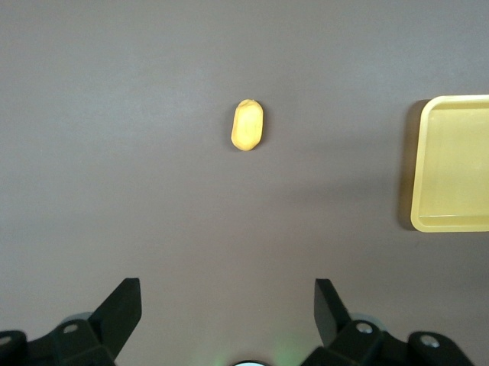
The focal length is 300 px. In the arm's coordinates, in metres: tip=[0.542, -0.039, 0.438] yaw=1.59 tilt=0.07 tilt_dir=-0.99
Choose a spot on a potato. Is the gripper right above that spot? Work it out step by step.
Potato: at (247, 124)
Going straight down, the gripper lands at: (254, 190)
Error right in the picture ≈ -0.009 m
Error up in the picture ≈ 0.125 m
Picture right, in the arm's axes = (cos(yaw), sin(yaw)) = (cos(1.59), sin(1.59)) = (-0.019, 1.000)
Picture up, in the arm's axes = (-sin(yaw), cos(yaw)) = (-1.000, -0.019)
Move = error right × picture right + error up × picture up = -0.009 × (-0.019, 1.000) + 0.125 × (-1.000, -0.019) = (-0.125, -0.011) m
New position = tip + move = (0.542, -0.039) + (-0.125, -0.011) = (0.417, -0.050) m
Length of the move = √((-0.125)² + (-0.011)²) = 0.125 m
Lined up (within 0.02 m)? 0.125 ≥ 0.02, so no
